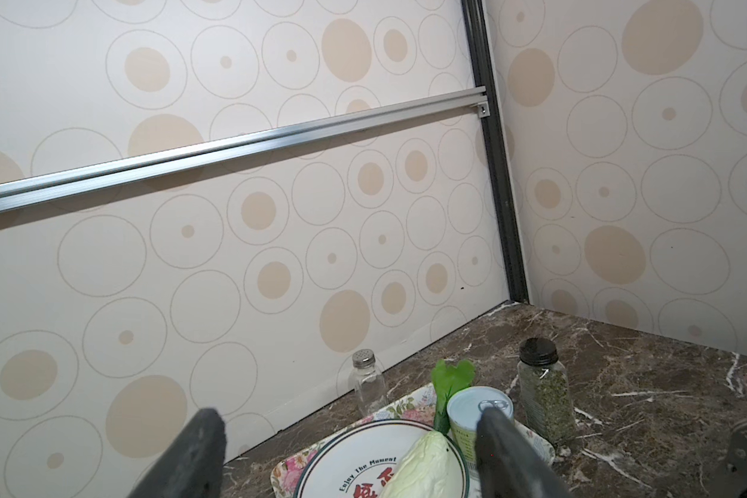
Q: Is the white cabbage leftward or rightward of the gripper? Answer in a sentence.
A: The answer is right.
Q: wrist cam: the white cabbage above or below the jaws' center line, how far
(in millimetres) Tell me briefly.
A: Looks like 333 millimetres down.
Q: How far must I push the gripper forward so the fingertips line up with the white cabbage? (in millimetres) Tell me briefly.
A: 166 millimetres in the pointing direction.
